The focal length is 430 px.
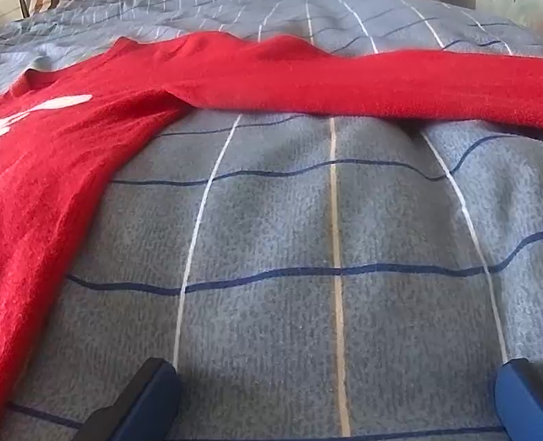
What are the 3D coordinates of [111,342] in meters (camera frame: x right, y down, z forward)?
(-0.044, 0.032, 0.106)

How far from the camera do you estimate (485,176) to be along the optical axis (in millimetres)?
137

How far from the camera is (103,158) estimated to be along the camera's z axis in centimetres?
17.9

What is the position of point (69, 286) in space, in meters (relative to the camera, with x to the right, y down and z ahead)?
(-0.066, 0.020, 0.126)

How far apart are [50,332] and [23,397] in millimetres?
22

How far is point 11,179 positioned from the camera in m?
0.186

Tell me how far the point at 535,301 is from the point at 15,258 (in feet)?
0.551

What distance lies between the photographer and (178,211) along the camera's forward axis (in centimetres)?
15.0

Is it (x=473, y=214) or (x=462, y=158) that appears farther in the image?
(x=462, y=158)

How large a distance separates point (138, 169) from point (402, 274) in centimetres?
12.2

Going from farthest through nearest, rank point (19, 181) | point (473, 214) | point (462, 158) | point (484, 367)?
point (19, 181) → point (462, 158) → point (473, 214) → point (484, 367)

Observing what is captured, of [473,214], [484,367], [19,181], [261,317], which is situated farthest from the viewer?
[19,181]

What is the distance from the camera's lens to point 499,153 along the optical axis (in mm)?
140

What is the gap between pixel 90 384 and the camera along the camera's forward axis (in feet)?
0.311

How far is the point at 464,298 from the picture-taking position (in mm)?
104

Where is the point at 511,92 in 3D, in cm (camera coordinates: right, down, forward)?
(11.5, -6.5, 17.7)

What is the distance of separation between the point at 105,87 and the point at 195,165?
184 millimetres

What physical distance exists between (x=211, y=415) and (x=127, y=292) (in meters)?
0.050

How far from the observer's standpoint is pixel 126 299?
0.118 meters

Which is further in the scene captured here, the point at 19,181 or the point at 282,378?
the point at 19,181

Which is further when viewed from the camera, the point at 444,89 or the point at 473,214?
the point at 444,89

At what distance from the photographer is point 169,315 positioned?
112 mm

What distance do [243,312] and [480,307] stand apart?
0.207 ft
